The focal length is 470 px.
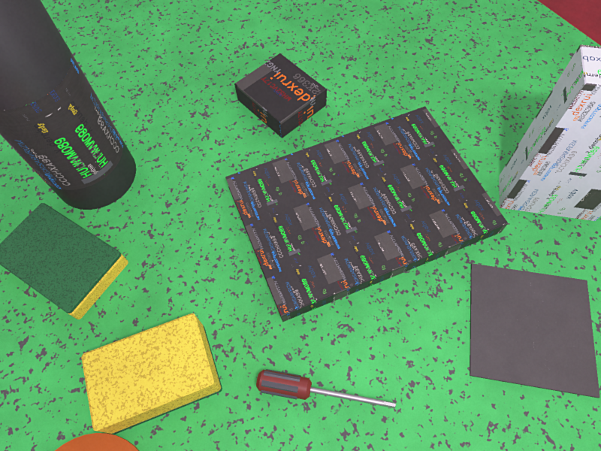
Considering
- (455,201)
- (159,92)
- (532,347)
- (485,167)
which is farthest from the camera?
(159,92)

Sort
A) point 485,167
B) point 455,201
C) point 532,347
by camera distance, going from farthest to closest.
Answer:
point 485,167 > point 455,201 > point 532,347

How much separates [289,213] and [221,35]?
29.6 centimetres

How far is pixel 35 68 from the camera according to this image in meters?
0.345

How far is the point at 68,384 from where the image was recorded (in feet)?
1.354

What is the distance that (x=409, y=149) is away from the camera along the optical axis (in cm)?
49.5

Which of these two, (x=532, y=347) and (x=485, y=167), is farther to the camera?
(x=485, y=167)

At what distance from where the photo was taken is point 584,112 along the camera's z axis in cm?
34.9

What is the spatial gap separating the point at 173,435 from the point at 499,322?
0.992 feet

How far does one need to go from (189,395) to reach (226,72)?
1.272 feet

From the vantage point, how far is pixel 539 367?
404mm

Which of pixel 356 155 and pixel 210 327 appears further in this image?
pixel 356 155

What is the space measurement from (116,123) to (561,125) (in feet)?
1.513

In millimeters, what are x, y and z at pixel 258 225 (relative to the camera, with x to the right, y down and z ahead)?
(-42, 0, 458)

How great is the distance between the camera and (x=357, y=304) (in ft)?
1.437

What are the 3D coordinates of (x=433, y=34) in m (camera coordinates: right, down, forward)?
(0.172, -0.247, 0.602)

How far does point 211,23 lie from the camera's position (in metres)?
0.625

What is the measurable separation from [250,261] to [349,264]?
0.325ft

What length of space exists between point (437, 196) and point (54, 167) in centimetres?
36.5

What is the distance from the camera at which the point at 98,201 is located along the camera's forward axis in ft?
1.596

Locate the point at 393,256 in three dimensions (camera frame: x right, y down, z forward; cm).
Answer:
(8.7, 2.9, 43.8)

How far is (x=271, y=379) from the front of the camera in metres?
0.391

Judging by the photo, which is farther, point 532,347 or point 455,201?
point 455,201
